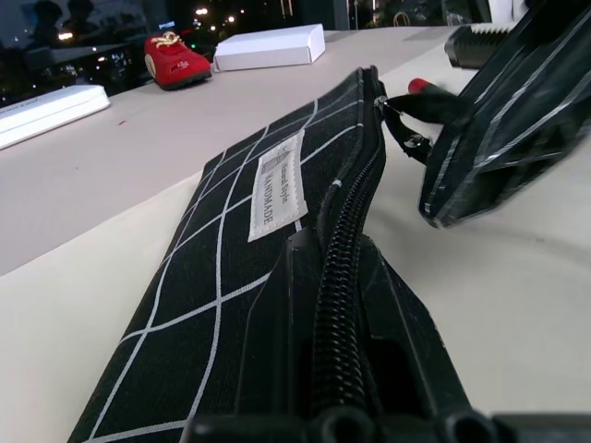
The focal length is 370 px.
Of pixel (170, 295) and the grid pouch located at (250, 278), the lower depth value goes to the grid pouch located at (250, 278).
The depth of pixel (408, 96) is 13.1 centimeters.
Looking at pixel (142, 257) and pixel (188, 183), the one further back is pixel (188, 183).
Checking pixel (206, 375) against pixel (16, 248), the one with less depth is pixel (206, 375).
